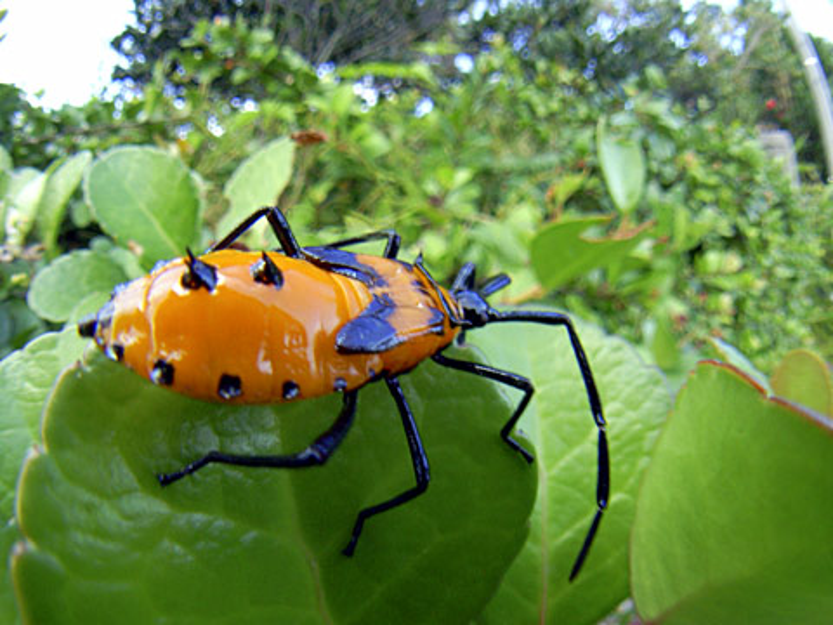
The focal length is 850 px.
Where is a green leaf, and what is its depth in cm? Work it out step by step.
Position in the image: (578, 249)
Endpoints: (531, 259), (646, 233)
Size in the image = √((646 − 531)² + (259 − 233)²) = 118 px
Real size ≈ 2.0 cm
Distance = focal length × real size / size in the image = 850 × 2.0 / 118 = 14.4 cm
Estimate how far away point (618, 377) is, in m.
0.085
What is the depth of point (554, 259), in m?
0.147
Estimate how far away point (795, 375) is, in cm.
7.9
